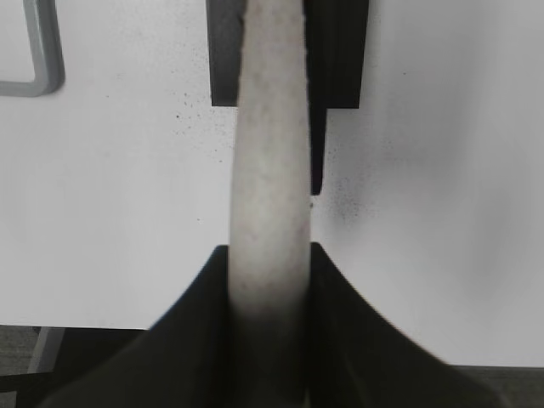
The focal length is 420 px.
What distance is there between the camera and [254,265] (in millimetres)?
89

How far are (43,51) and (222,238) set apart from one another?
0.461 feet

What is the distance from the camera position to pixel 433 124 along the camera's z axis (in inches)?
8.99

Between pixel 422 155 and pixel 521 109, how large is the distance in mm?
55

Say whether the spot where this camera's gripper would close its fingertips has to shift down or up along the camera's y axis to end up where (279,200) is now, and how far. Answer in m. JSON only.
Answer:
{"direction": "up", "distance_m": 0.023}

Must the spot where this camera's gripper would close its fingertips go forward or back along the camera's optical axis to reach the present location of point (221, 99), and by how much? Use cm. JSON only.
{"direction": "forward", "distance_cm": 10.2}

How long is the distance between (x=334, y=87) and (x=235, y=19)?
59mm

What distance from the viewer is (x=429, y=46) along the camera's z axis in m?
0.21

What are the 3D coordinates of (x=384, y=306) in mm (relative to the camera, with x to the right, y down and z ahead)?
(75, 80, 283)

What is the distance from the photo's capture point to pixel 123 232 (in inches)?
10.36

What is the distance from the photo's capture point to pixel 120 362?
0.220ft

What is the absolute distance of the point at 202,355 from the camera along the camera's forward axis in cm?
6.9

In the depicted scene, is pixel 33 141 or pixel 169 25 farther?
pixel 33 141

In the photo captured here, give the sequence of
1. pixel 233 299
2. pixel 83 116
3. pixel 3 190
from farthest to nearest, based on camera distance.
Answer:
pixel 3 190 > pixel 83 116 > pixel 233 299

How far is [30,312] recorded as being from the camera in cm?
29.1

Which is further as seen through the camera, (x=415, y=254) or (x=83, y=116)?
(x=415, y=254)

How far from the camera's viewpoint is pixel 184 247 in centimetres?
26.7

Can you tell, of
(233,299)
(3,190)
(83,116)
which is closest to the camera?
(233,299)

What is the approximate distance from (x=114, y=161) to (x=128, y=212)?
0.112 ft

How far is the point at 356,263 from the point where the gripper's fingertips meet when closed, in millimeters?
159

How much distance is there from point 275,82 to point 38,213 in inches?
8.94

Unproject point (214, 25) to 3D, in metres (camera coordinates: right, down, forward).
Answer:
(-0.029, -0.081, 0.207)

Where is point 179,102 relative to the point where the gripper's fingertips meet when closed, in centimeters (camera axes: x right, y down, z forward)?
(-5.0, -7.2, 10.7)

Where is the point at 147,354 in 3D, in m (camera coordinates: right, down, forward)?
(-0.021, 0.027, 0.070)

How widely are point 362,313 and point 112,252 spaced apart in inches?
8.82

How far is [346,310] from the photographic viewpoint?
82mm

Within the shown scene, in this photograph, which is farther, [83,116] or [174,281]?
[174,281]
